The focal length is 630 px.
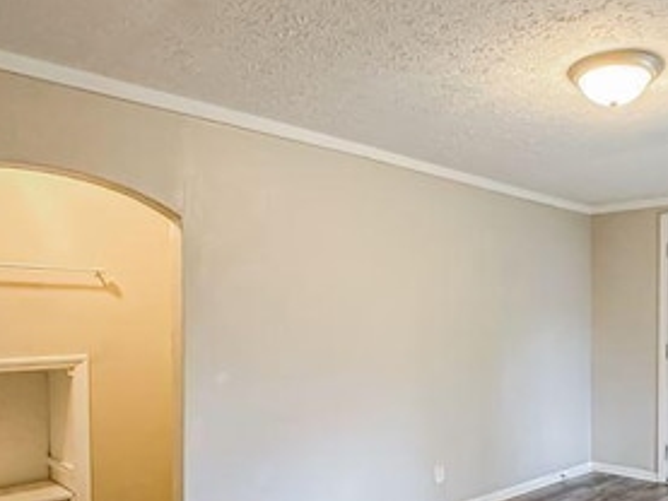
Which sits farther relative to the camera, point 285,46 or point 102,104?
point 102,104

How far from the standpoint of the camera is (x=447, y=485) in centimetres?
406

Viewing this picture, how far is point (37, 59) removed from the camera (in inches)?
109

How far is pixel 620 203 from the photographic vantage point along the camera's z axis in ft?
16.5

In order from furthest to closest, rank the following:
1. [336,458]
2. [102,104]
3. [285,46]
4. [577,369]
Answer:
[577,369], [336,458], [102,104], [285,46]

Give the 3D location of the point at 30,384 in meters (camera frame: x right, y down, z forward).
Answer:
(-1.82, 0.87, 4.27)

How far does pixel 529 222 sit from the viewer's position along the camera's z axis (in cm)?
482

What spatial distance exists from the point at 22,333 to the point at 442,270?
245 cm

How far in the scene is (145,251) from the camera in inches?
166

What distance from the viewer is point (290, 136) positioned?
11.4 ft

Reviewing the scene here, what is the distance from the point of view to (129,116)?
302cm

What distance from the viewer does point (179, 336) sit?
121 inches

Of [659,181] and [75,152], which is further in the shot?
[659,181]

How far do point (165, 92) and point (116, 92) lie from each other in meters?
0.19

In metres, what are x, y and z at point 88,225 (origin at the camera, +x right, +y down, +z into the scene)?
(-1.37, -0.11, 4.07)

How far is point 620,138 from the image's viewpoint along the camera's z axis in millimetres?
3318

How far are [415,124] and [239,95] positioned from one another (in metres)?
0.88

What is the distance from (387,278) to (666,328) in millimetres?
2543

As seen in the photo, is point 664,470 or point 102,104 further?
point 664,470

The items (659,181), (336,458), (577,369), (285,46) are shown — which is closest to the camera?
(285,46)

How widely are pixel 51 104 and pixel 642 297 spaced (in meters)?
4.30

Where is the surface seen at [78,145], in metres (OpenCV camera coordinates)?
(-0.99, -0.40, 2.89)

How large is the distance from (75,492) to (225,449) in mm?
1247
